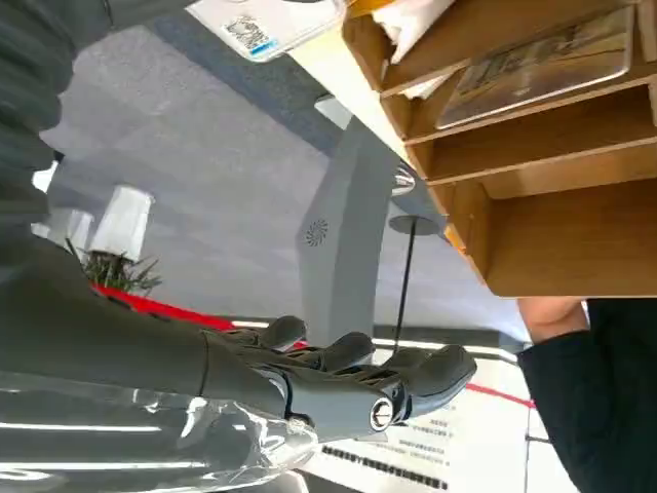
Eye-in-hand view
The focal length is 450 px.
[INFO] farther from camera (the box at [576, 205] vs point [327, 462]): point [327, 462]
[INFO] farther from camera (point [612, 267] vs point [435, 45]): point [612, 267]
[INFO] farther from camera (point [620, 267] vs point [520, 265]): point [520, 265]
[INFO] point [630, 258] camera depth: 8.5 inches
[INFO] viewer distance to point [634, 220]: 8.7 inches
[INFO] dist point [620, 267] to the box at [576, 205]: 1.7 inches
